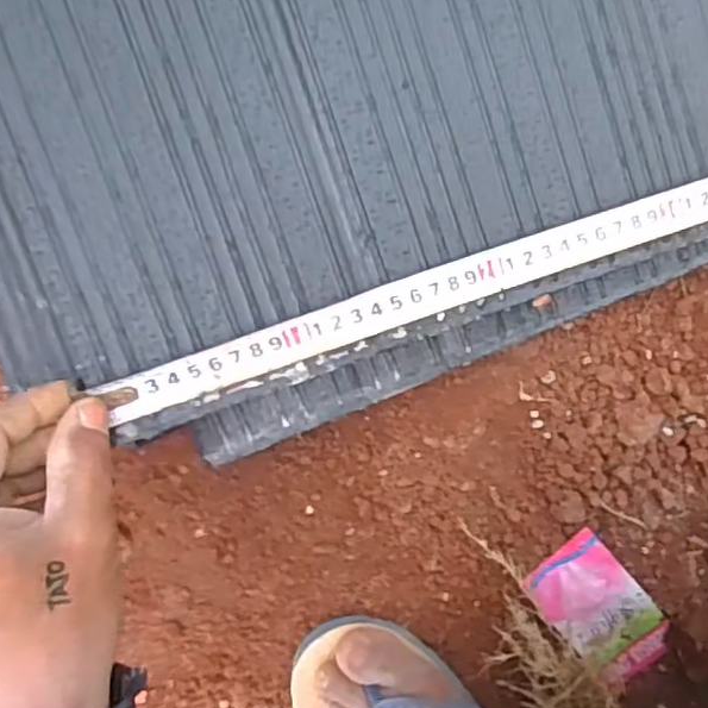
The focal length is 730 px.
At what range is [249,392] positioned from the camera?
36.8cm

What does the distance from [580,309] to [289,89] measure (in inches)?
7.55

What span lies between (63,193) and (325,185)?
0.116m

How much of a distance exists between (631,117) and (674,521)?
0.275 metres

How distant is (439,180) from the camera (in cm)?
35.5

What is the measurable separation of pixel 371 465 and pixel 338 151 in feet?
0.680

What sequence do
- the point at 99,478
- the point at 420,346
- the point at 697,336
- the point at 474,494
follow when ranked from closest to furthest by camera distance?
the point at 99,478, the point at 420,346, the point at 697,336, the point at 474,494

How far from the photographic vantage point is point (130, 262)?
1.169ft

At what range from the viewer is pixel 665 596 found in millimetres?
473

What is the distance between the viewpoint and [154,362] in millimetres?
364

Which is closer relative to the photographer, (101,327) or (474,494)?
(101,327)

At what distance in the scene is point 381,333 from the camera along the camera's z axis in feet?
1.193

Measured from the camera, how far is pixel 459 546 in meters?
0.503

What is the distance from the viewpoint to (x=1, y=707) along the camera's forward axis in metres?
0.305

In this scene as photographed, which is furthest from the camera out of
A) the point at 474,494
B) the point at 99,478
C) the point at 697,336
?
the point at 474,494

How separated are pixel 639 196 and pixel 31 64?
29.2cm

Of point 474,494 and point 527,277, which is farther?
point 474,494

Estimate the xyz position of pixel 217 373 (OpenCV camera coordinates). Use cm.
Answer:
(-6.0, 0.7, 36.4)

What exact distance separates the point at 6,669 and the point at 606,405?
0.347 m

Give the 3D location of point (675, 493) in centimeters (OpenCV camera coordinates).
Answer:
(21.8, 9.3, 47.2)

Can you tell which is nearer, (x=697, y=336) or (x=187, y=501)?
(x=697, y=336)

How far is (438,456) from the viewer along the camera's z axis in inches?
18.44

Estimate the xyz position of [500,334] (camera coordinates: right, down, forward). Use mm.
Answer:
(83, -11, 395)
